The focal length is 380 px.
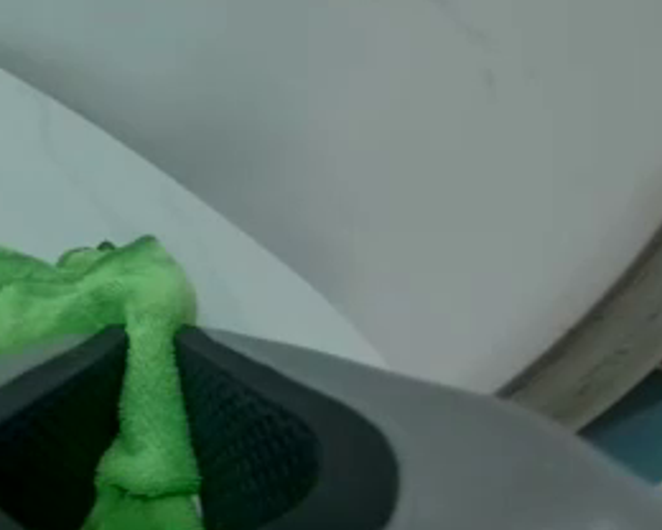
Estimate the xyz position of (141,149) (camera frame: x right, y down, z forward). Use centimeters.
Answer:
(-18.2, -11.0, 33.6)

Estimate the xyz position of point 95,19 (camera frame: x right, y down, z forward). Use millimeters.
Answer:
(-189, -208, 238)

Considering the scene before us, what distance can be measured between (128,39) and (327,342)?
0.290m

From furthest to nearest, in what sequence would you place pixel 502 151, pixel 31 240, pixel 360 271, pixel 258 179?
pixel 360 271, pixel 502 151, pixel 258 179, pixel 31 240

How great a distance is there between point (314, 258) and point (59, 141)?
0.323m

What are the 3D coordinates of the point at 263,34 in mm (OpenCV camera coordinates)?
(-45, -193, 290)

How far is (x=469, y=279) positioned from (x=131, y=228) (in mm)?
466

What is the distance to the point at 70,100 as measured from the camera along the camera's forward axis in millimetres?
282

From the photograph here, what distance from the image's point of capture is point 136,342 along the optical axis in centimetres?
10.9

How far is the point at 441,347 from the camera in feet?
2.194

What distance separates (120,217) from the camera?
0.212 meters

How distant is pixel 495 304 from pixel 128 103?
56.9 cm

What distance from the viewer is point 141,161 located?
10.14 inches

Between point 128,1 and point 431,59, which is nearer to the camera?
point 128,1

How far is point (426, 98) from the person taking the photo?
0.368m

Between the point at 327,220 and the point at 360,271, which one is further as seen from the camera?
the point at 360,271

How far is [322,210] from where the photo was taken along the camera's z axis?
433mm

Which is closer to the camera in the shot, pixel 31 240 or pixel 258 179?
pixel 31 240

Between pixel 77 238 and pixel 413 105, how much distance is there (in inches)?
12.67

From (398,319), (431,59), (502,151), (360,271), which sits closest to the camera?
(431,59)

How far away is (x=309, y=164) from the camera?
390 mm

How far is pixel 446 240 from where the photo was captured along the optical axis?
50.5cm

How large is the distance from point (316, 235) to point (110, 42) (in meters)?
0.305
